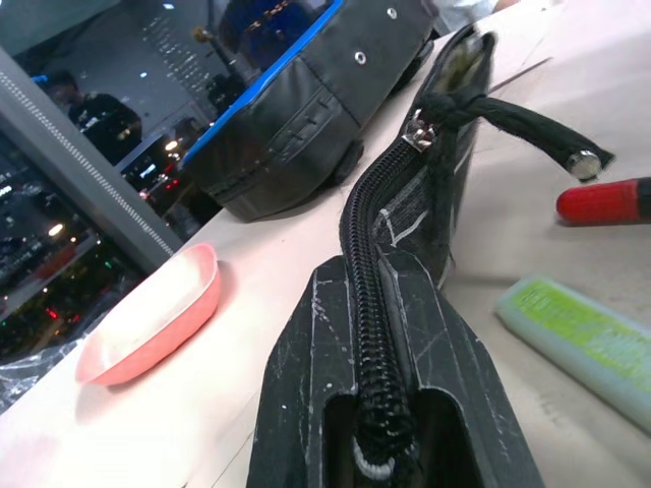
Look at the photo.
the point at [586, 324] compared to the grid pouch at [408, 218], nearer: The grid pouch at [408, 218].
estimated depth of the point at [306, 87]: 15 inches.
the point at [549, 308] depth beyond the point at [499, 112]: 2 inches.
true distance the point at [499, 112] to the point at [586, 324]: 3 inches.
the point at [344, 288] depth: 3 inches.
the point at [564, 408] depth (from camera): 5 inches.
